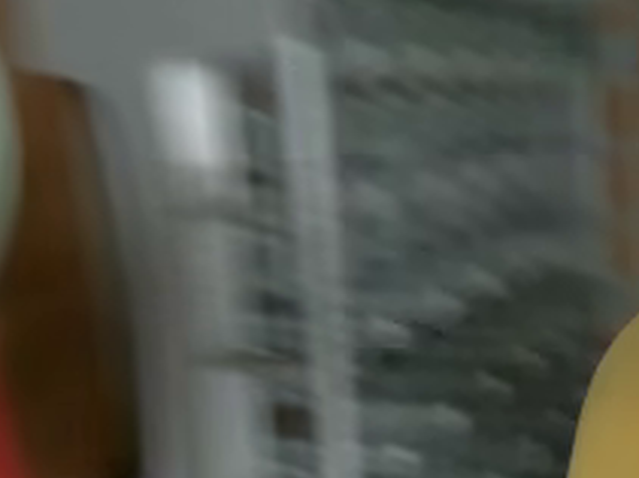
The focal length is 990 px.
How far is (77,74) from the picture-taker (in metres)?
0.35

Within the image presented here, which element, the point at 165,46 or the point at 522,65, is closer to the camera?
the point at 165,46

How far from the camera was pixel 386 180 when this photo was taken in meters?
0.53

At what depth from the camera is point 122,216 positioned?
0.35m

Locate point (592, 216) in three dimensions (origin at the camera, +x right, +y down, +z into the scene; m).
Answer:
(0.213, -0.019, 0.753)

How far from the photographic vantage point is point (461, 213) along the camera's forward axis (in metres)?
0.60

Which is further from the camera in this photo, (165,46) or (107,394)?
(107,394)

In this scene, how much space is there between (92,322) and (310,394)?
0.09m

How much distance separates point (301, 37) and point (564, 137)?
446mm

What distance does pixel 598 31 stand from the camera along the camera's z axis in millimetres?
743

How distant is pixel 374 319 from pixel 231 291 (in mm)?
179

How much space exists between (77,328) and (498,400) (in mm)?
291

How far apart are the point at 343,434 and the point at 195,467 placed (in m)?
0.06

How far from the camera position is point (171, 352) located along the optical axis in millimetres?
355

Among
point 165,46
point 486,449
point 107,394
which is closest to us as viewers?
point 165,46

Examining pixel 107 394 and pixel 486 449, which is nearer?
pixel 107 394

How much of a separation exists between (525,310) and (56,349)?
0.35m

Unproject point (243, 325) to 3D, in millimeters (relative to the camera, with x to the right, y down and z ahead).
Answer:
(-24, 30, 348)

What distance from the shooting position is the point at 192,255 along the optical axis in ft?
1.13

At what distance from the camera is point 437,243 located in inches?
22.39

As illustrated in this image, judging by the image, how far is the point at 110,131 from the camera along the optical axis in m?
0.35

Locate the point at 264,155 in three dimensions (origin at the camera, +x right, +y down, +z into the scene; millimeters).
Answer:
(-16, -26, 329)

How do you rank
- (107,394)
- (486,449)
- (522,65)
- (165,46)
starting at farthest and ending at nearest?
(522,65) → (486,449) → (107,394) → (165,46)
